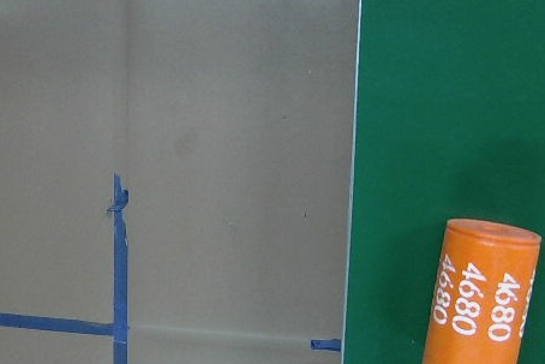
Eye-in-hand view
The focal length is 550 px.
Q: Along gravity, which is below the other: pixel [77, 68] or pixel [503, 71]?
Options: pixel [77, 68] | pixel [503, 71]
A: pixel [77, 68]
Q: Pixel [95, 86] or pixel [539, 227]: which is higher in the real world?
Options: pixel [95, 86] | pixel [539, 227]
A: pixel [539, 227]
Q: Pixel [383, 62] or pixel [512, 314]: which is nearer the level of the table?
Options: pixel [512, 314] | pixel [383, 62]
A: pixel [383, 62]
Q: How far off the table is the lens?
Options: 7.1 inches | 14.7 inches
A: 14.7 inches
